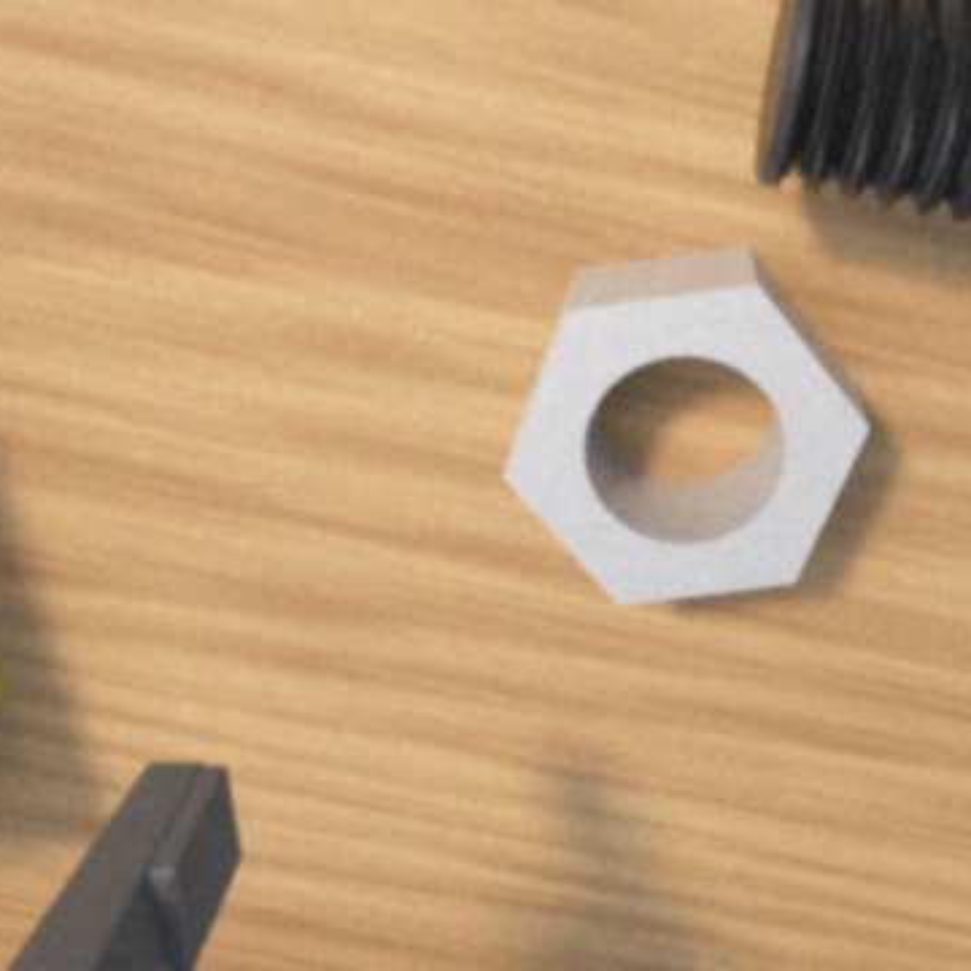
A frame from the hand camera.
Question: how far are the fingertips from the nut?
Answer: approx. 0.061 m

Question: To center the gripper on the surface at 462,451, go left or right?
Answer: left

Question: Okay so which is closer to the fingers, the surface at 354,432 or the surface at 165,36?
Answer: the surface at 354,432

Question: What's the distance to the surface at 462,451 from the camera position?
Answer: approx. 0.191 m

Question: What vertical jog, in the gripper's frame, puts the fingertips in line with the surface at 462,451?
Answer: up by 0.003 m

